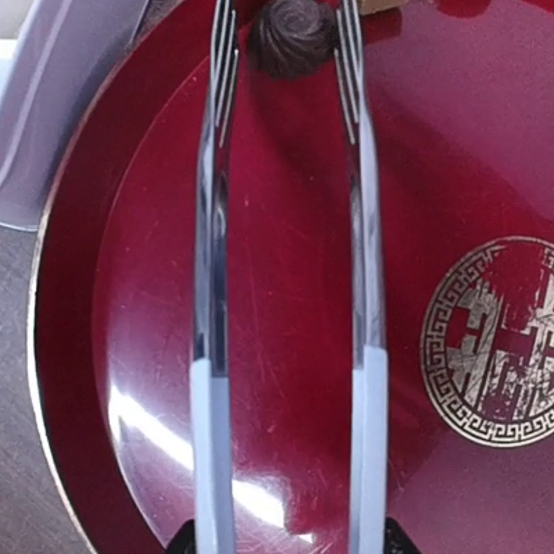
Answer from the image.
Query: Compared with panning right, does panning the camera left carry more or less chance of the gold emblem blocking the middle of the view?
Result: less
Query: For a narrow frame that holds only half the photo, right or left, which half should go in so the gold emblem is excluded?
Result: left
